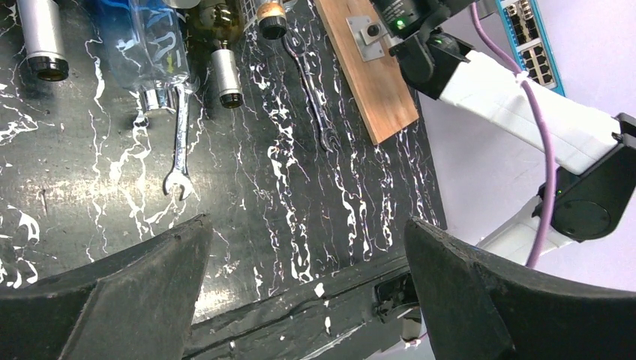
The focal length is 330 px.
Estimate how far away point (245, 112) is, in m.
0.481
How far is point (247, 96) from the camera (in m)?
0.488
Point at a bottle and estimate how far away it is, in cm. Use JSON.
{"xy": [139, 31], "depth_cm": 34.1}
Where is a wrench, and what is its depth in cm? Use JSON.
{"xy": [297, 50], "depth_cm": 58.3}
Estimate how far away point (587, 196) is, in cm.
34.9
